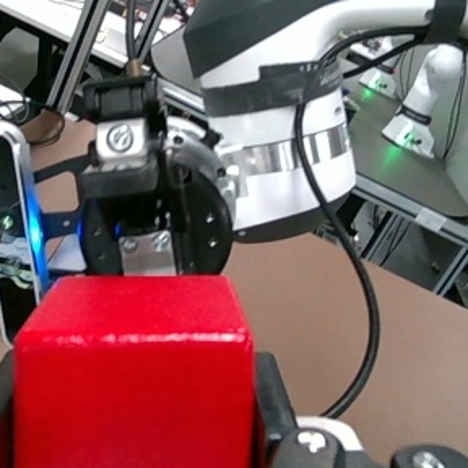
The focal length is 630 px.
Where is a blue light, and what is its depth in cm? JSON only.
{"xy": [36, 233], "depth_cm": 30.9}
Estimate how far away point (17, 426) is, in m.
0.127
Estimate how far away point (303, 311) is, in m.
1.045
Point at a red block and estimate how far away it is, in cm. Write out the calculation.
Location: (135, 402)
Edge pixels: (13, 403), (254, 403)
Size in pixels = 254 - 13 = 241 px
True size ~ 4.9 cm
Depth = focal length * true size / size in pixels = 630 * 4.9 / 241 = 12.8 cm
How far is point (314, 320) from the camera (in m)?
1.033
